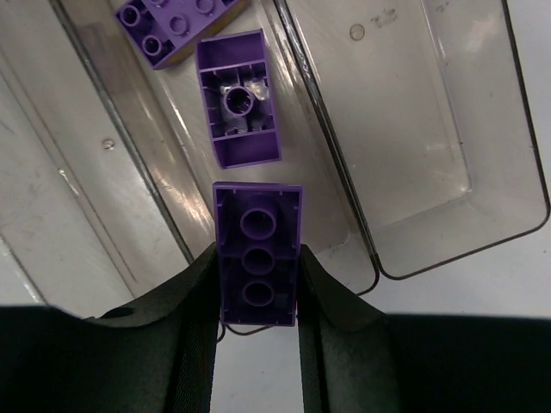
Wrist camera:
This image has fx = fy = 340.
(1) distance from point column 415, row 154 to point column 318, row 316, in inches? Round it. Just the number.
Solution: 6
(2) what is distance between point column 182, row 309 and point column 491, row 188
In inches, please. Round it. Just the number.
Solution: 8
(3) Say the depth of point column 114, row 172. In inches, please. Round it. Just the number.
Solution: 8
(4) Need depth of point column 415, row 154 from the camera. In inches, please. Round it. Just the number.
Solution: 8
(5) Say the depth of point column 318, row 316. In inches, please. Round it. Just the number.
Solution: 3
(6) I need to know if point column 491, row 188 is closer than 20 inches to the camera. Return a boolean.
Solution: True
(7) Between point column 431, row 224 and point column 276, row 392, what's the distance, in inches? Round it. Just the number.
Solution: 6
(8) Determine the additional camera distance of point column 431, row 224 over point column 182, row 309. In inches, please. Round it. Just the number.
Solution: 5
